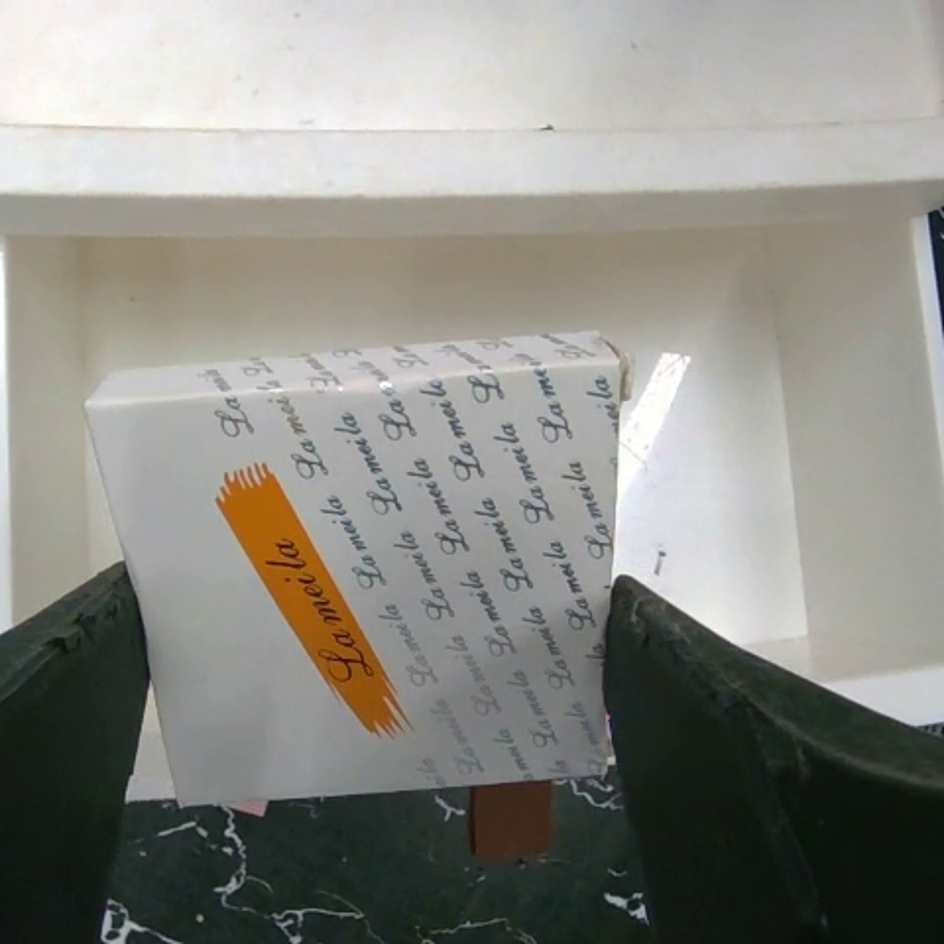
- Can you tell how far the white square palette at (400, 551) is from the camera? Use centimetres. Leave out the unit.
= 12.9
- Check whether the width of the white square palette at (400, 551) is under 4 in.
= yes
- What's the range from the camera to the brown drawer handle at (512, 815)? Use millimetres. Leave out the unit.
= 214
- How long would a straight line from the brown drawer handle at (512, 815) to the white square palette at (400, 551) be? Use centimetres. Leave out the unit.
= 11.6
